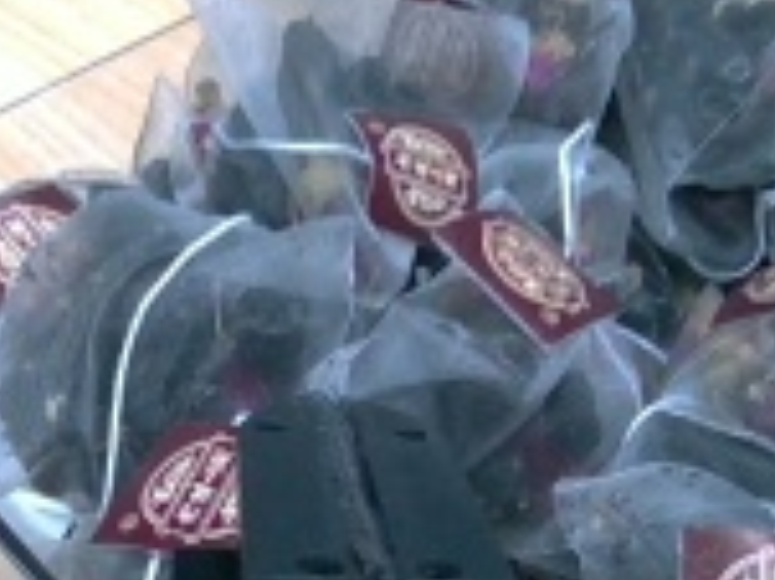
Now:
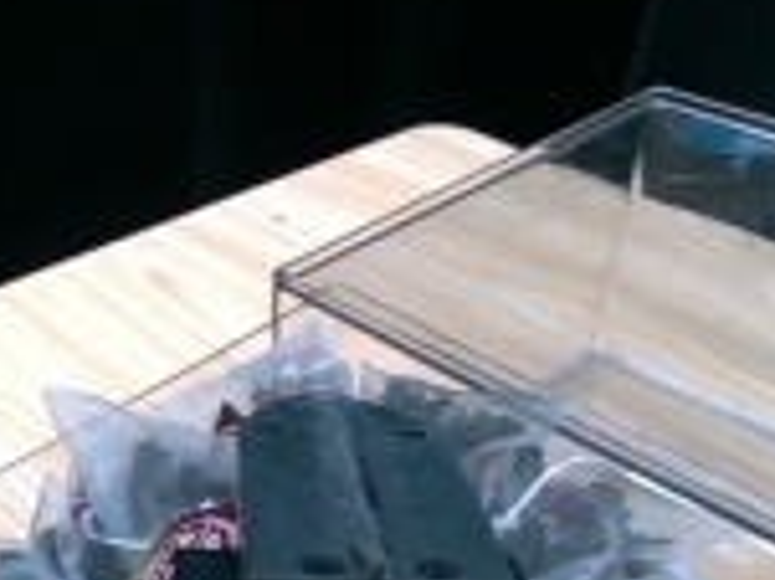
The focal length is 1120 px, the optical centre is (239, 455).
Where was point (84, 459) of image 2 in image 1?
[224, 39]
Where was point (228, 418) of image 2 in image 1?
out of view
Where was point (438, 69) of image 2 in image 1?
out of view
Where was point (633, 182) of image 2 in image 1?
out of view
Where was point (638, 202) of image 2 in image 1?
out of view
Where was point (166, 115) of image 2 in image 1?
out of view
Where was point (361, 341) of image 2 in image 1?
out of view
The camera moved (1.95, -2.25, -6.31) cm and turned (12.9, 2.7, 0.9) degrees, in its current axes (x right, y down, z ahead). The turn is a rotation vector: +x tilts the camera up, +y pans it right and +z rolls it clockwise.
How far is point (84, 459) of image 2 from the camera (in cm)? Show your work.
Same point in image 1: (224, 39)
Lens distortion: small
With the camera's turn undone = (224, 39) rotated by (-12.9, -2.7, -0.9) degrees = (169, 308)
Shift in y = 308 - 459 = -151 px
Pixels from centre = 308 - 455 = -147 px
Depth = (focal length * move down - pixels from centre * move ahead) / shift = (1120 * (-2.25) - (-147) * (-6.31)) / (-151) = (-2520 - 927.57) / (-151) = -3447.57 / (-151) = 22.8 cm
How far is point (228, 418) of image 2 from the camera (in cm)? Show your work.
Same point in image 1: out of view, so can't triangulate
Estimated depth: about 24.4 cm
